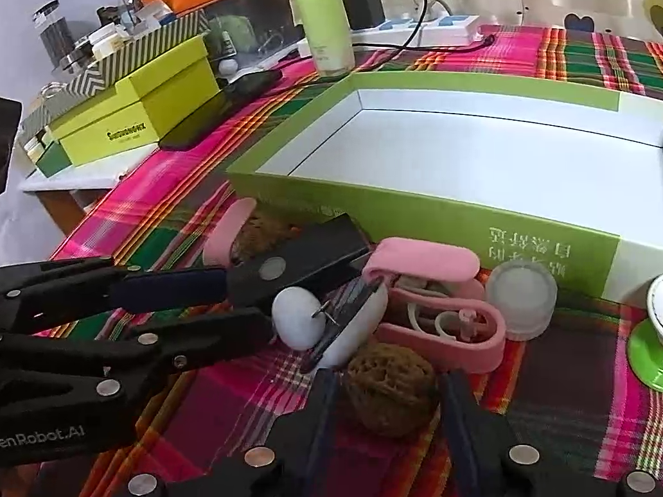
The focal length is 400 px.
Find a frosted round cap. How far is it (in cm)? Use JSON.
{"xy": [522, 289], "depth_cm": 14.0}
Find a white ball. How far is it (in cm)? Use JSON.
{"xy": [293, 307], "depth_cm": 14.8}
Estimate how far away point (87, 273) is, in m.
0.141
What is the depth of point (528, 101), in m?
0.240
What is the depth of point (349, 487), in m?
0.120
